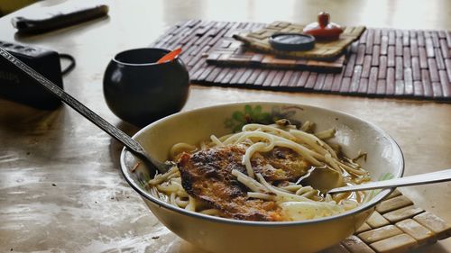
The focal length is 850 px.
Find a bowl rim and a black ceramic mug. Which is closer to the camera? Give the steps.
Bowl rim: pixel (253, 222), depth ≈ 57.3 cm
Black ceramic mug: pixel (145, 85), depth ≈ 80.6 cm
Compare the depths: 57.3 < 80.6
Closer: bowl rim
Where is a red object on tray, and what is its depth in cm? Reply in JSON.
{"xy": [324, 28], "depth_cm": 104.2}
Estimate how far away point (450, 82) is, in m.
0.910
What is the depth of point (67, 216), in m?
0.688
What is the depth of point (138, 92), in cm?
80.7
